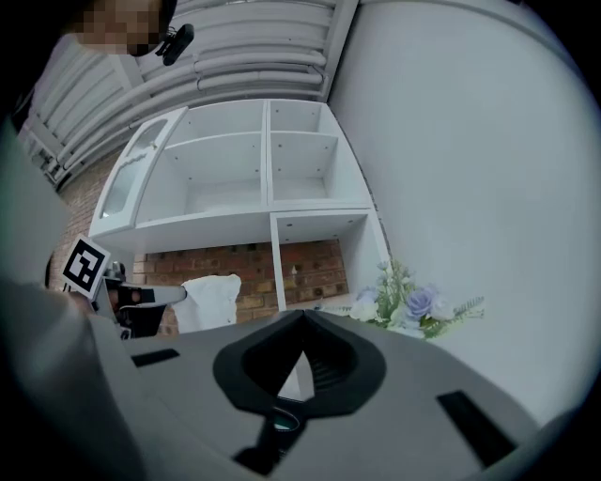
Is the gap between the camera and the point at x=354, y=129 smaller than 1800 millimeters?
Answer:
Yes
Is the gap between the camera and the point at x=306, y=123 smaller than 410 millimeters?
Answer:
No
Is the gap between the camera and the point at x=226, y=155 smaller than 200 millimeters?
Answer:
No
